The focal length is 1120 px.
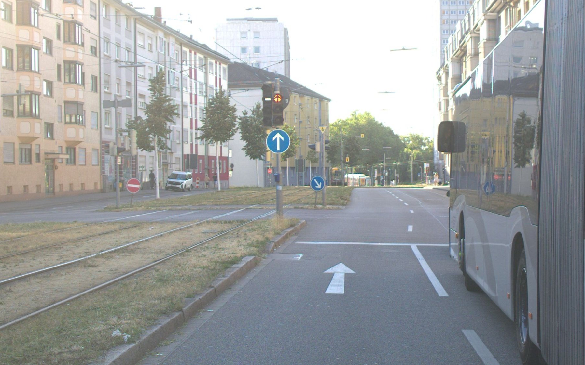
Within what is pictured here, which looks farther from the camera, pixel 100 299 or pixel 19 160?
pixel 19 160

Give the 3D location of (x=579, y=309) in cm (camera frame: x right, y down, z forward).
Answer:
(166, 73, 649)

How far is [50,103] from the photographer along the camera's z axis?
71406 mm

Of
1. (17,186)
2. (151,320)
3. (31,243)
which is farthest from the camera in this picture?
(17,186)

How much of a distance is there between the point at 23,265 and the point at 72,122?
58868 mm

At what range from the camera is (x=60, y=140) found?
73.4 metres

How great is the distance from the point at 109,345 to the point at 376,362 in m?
2.12

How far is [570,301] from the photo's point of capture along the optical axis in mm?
6832

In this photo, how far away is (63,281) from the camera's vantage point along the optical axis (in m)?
15.5

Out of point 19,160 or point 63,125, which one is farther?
point 63,125

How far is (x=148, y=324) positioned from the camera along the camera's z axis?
990 cm

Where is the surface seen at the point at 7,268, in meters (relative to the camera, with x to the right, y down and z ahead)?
(-4.51, 1.36, 17.64)

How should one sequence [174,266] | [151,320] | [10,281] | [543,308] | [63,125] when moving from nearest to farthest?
[543,308]
[151,320]
[10,281]
[174,266]
[63,125]

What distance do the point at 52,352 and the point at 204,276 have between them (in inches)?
245

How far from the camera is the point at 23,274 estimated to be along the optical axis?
54.5 feet

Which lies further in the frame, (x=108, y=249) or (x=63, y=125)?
(x=63, y=125)

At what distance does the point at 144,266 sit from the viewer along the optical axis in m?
17.7

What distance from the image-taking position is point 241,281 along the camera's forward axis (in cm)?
1515

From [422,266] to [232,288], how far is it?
518cm

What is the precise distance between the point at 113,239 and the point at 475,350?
16.3 m

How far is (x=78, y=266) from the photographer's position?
1793 centimetres

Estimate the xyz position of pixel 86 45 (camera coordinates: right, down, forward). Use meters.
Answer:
(-14.26, -9.48, 77.14)

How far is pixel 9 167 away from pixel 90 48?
16486 millimetres
